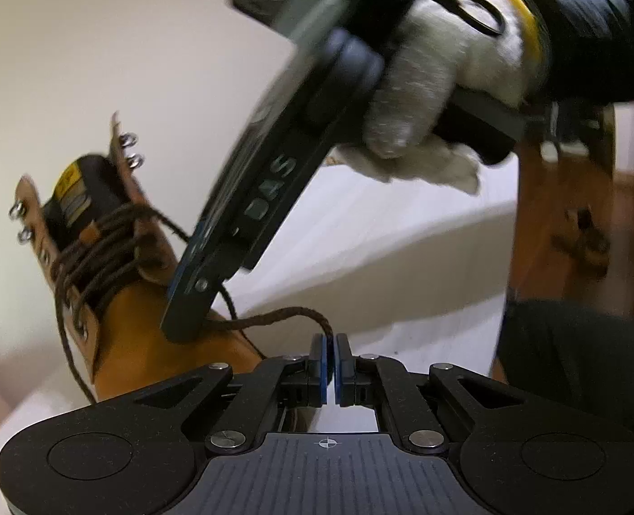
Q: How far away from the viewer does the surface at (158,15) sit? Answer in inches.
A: 41.3 inches.
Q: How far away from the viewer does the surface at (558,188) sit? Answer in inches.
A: 66.4 inches.
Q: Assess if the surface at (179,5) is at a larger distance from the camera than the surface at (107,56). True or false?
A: True.
